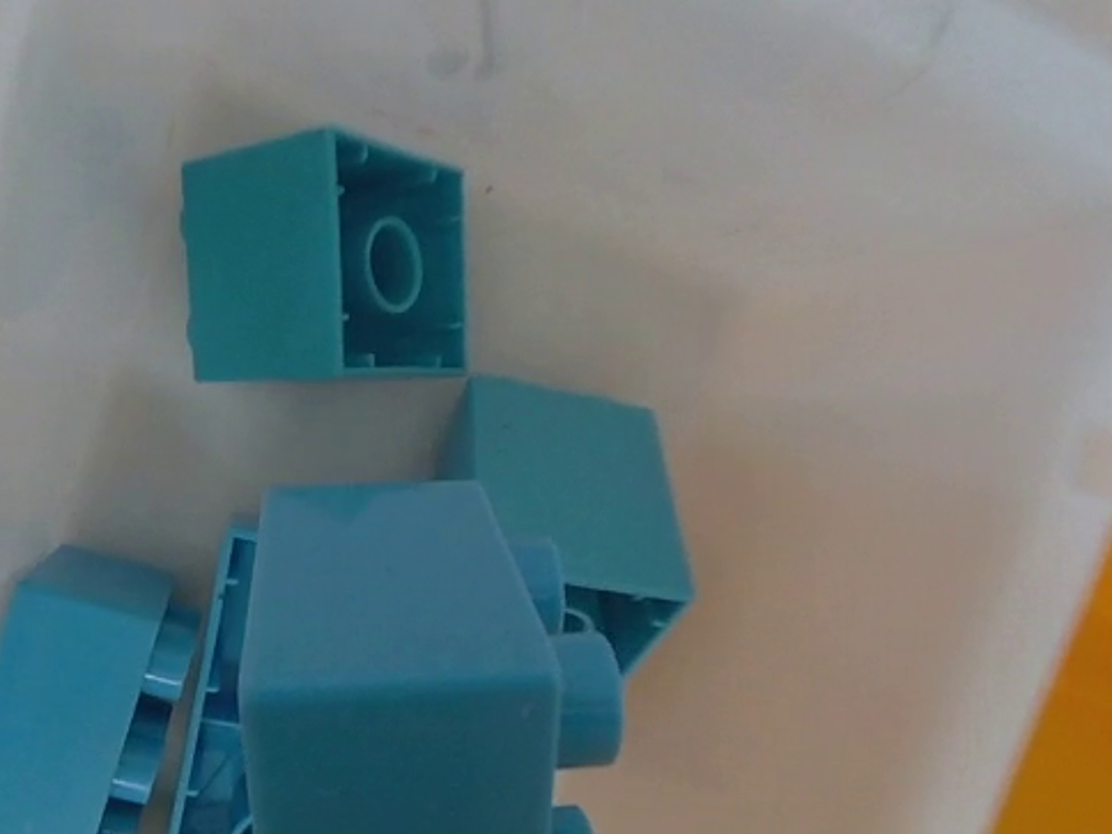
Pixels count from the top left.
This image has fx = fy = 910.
If the blue lego at pixel column 327, row 274 and the blue brick at pixel column 566, row 462 got mixed up and traded places, where would the blue lego at pixel column 327, row 274 sit relative to the blue brick at pixel column 566, row 462 afterward, left or right?
1) right 2) left
1) right
If things can only be pushed leftward in the camera's view, which of the blue lego at pixel column 327, row 274 or the blue brick at pixel column 566, row 462 should be pushed to widen the gap between them?
1) the blue brick 2) the blue lego
2) the blue lego
If the robot collected items in top-down order as shown in the photo, which of the blue brick at pixel column 566, row 462 or the blue lego at pixel column 327, row 274 would be collected earlier?
1) the blue lego 2) the blue brick
1) the blue lego
With a dark bar growing down from the image's top, would the blue lego at pixel column 327, row 274 stay uncovered longer than the blue brick at pixel column 566, row 462?
1) yes 2) no
2) no
